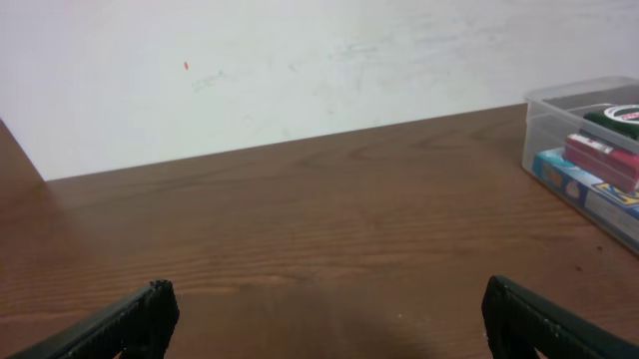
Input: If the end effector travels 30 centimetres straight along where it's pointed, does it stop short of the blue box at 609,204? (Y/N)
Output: N.
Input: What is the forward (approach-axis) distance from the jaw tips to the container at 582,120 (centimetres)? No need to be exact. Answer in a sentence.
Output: For the fingertips to be even with the container at 582,120, the arm must advance 24 centimetres.
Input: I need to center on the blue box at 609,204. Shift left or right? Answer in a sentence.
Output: To center on the blue box at 609,204, the arm must translate right.
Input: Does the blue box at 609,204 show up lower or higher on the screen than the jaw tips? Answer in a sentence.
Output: The blue box at 609,204 is higher in the shot.
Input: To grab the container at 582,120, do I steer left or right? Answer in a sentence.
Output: To center on the container at 582,120, the arm must translate right.
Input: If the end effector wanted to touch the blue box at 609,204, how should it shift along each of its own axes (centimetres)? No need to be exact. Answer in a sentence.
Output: In the end effector's own frame, reaching the blue box at 609,204 takes a move of 28 centimetres to the right, 9 centimetres down and 20 centimetres forward.
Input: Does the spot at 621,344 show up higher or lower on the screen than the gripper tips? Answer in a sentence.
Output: The spot at 621,344 is lower in the frame.
